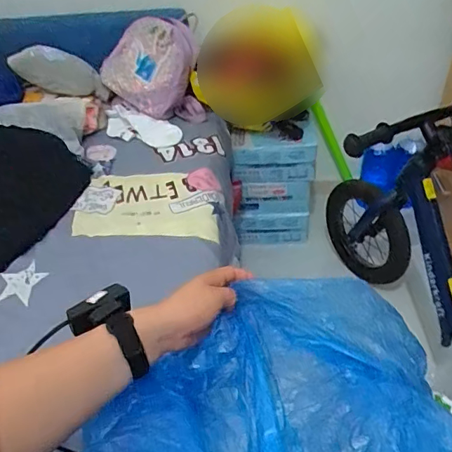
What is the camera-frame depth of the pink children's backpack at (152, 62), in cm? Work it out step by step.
Edge pixels: (100, 66), (193, 66)
Actual span across the view: about 21.9 cm
Span in pixels = 193 - 100 = 93 px
Focal length: about 460 px
Distance from the camera = focal length * actual span / span in pixels = 460 * 21.9 / 93 = 108.3 cm
